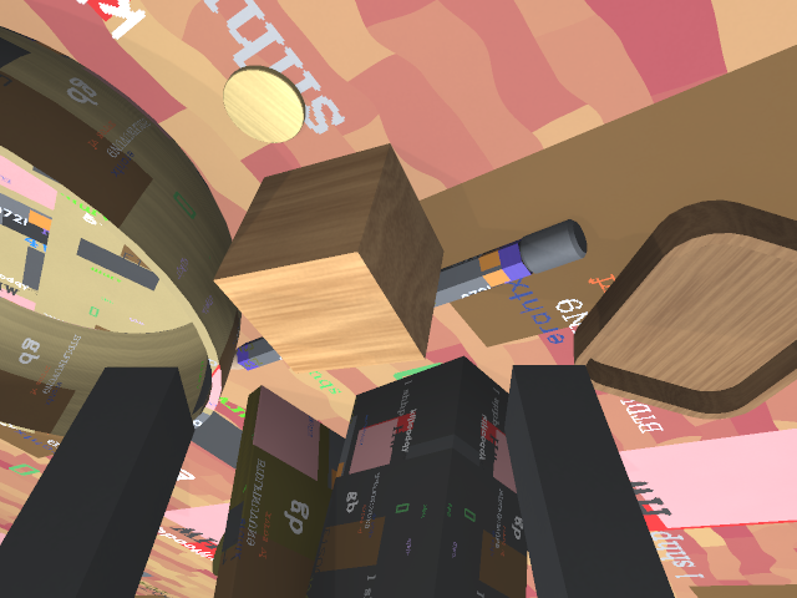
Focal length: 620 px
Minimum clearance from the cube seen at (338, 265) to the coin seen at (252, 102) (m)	0.009
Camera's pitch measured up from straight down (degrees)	50
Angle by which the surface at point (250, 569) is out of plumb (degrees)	18
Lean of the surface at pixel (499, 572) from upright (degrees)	0
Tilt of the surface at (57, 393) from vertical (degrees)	7
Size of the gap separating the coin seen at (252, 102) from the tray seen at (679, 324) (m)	0.089
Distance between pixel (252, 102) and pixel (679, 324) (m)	0.127
